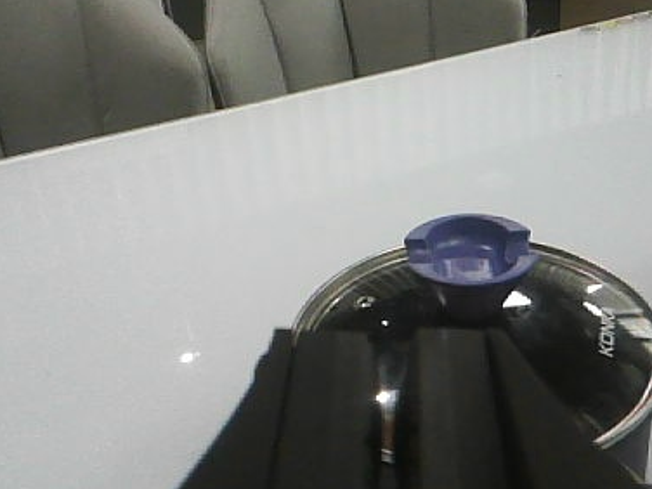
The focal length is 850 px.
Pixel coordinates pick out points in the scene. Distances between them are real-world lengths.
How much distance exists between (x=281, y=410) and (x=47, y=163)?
80.2 centimetres

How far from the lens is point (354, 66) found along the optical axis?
4.228 feet

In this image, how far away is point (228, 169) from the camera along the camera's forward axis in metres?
0.80

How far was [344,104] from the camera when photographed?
91.1 centimetres

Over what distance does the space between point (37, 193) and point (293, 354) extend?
731 millimetres

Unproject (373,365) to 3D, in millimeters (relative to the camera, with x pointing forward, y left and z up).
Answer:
(107, -6, -15)

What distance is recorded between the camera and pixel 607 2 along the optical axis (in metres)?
1.83

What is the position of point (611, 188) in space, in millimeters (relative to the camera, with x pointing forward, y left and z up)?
(691, -237, 46)

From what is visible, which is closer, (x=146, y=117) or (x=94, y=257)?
(x=94, y=257)

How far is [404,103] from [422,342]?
31.83 inches

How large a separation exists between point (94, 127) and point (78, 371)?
65.0 cm

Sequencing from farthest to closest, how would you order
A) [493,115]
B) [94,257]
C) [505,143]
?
[493,115], [505,143], [94,257]

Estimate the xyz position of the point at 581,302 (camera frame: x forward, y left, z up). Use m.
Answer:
(0.392, -0.119, -0.027)

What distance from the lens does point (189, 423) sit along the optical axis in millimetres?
499

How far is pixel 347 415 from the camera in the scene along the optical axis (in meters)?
0.10

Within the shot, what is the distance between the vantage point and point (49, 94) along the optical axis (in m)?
1.12

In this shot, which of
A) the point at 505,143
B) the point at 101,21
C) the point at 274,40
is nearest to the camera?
the point at 505,143

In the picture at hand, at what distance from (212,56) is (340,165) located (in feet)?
1.31

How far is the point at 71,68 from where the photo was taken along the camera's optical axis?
3.660ft

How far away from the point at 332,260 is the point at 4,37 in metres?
0.68

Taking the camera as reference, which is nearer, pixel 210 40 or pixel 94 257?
pixel 94 257

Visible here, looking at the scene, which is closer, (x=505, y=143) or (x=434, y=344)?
(x=434, y=344)

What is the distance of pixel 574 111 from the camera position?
0.83 metres
